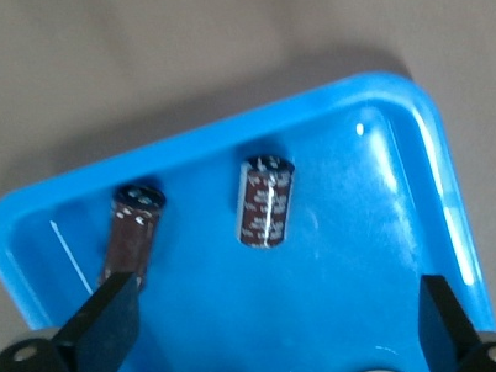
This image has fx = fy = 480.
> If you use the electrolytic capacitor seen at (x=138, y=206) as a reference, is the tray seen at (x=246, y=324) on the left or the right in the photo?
right
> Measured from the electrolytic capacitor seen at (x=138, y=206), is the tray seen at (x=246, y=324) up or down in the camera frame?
down
